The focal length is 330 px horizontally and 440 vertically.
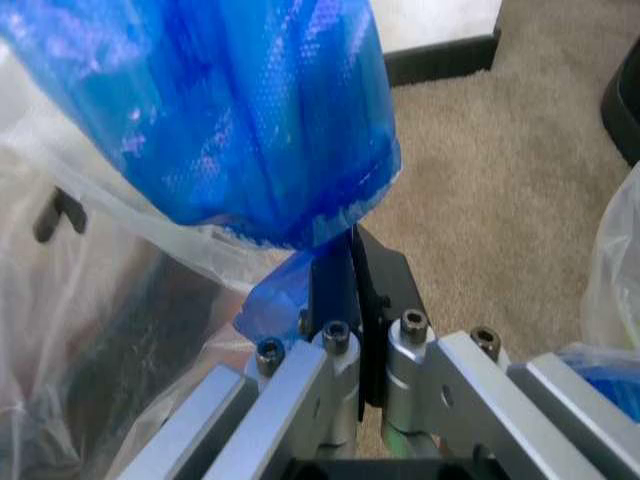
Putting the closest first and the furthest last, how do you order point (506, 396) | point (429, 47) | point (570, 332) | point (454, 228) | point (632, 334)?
1. point (506, 396)
2. point (632, 334)
3. point (570, 332)
4. point (454, 228)
5. point (429, 47)

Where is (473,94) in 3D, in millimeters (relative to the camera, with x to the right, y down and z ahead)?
(269, -192, 550)

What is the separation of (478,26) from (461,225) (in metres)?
0.27

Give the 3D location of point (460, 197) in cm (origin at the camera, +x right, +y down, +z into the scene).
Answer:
(20.5, -5.0, 45.9)

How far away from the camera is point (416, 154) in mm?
499

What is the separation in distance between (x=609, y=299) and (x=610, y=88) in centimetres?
31.3

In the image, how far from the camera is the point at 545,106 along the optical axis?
1.731ft

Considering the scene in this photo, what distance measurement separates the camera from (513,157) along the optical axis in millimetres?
484

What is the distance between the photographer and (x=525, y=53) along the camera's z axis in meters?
0.59

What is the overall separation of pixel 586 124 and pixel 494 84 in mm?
144

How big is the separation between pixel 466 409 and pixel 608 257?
1.267 feet

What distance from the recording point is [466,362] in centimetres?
7.3

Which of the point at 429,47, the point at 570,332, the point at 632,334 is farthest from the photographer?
the point at 429,47

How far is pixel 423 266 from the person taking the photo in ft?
1.36

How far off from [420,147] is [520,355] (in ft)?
0.86

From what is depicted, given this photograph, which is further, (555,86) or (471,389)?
(555,86)

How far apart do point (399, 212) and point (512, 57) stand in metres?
0.36

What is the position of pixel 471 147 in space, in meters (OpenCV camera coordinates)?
(0.240, -0.112, 0.498)

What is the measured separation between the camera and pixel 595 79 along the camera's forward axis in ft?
1.79

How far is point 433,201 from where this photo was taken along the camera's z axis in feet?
1.51

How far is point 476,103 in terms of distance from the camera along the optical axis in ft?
1.77

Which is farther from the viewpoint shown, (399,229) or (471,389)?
(399,229)

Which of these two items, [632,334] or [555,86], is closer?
[632,334]
